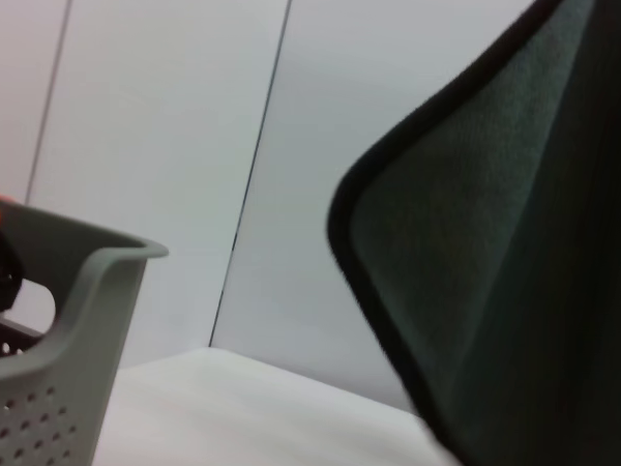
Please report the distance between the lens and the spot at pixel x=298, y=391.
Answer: About 81.1 cm from the camera.
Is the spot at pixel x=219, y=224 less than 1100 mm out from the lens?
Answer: Yes.
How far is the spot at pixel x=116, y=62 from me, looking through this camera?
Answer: Approximately 60.3 cm.
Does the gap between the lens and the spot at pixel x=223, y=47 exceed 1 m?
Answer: No.
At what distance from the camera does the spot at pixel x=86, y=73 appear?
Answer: 57.1 cm, roughly.
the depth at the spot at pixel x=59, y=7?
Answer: Around 52.7 cm.
